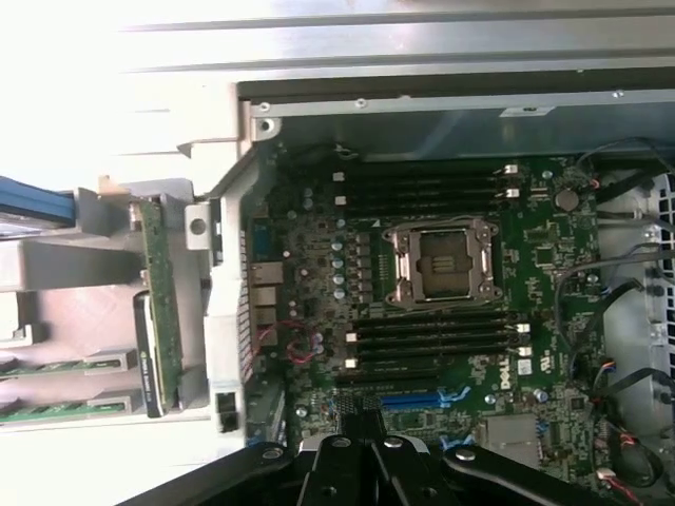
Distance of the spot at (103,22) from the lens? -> 383 mm
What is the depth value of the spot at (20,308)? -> 355 mm
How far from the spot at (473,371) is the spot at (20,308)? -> 397 mm
